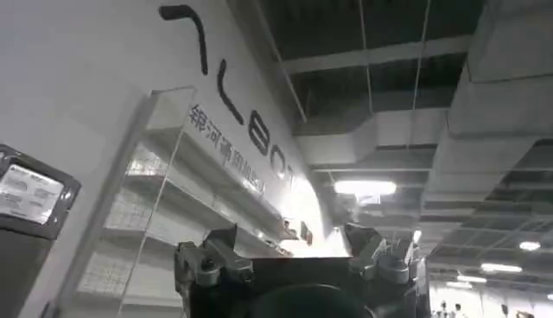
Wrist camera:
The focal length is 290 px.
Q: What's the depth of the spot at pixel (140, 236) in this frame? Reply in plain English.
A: About 1.49 m from the camera.
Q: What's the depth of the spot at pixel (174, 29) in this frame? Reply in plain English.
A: About 2.37 m from the camera.
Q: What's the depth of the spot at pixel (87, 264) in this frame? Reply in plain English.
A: About 1.45 m from the camera.
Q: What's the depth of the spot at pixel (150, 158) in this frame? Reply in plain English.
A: About 1.94 m from the camera.
